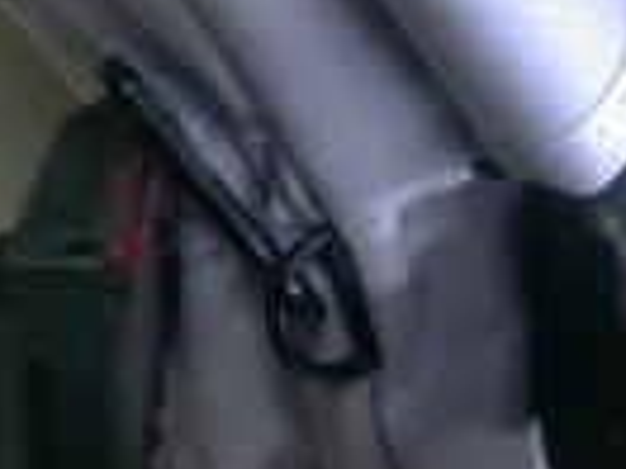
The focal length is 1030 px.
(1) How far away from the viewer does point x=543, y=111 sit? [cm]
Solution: 8.8
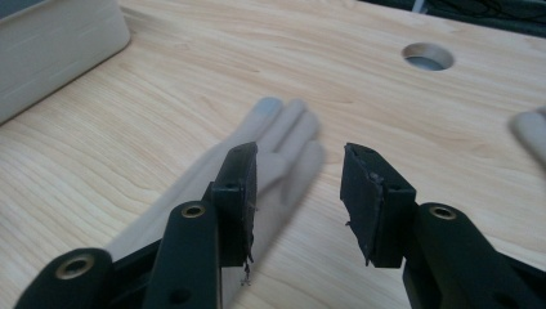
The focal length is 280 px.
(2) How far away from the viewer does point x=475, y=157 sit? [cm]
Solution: 20.5
